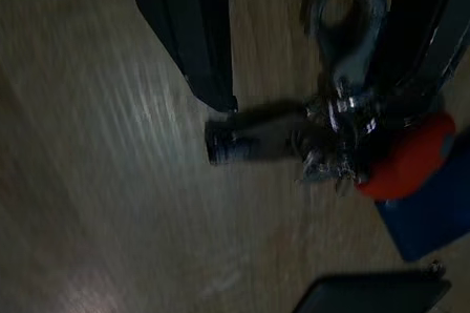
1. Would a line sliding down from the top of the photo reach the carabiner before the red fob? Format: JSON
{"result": "yes"}
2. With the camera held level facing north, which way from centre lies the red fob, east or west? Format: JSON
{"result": "east"}
